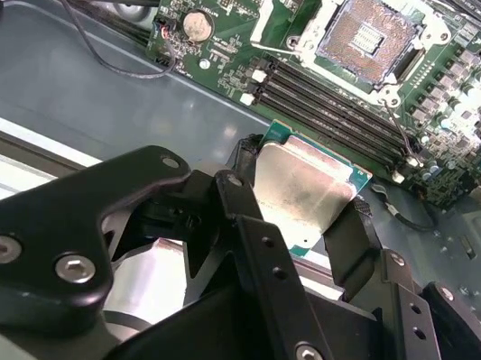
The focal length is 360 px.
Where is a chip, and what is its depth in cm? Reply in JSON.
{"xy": [369, 36], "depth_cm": 25.6}
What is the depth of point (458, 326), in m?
0.10
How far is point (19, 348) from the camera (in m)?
0.06
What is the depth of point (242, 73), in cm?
28.0
